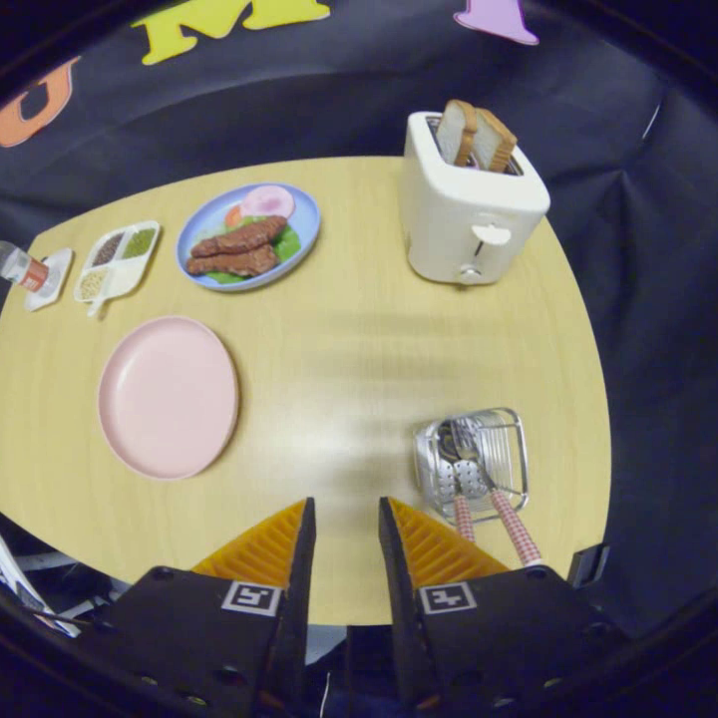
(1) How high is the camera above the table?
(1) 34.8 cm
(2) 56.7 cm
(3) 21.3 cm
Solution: 1
